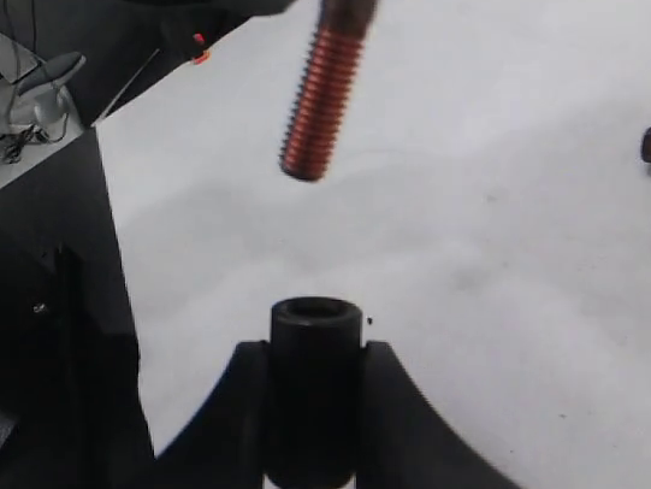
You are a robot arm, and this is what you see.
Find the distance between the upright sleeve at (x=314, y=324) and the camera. It's 4.1 inches away.
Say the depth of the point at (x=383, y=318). Somewhere near 10.6 inches.
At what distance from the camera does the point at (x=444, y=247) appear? About 11.1 inches.
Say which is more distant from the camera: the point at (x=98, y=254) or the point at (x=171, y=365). The point at (x=98, y=254) is deeper.
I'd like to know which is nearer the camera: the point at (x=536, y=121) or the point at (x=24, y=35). The point at (x=536, y=121) is nearer the lens.
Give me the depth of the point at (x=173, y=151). Maybe 19.0 inches.
